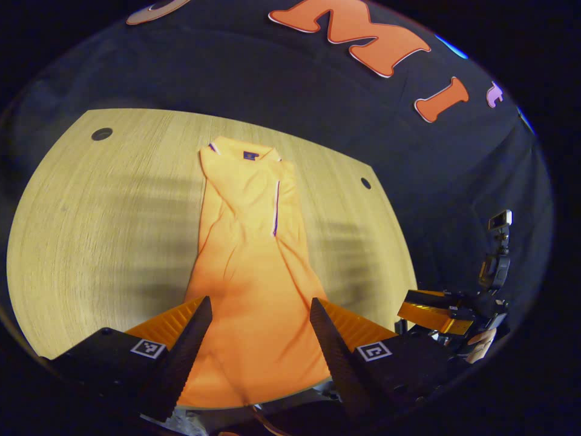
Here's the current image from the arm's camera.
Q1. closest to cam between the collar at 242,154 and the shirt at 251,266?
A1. shirt

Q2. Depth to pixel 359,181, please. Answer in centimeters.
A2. 70.6

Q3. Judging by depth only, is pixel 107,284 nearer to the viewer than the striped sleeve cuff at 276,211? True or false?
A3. true

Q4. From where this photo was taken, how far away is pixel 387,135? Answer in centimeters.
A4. 55.8

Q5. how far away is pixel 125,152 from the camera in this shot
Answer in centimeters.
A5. 29.1

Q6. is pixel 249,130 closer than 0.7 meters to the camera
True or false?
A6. true

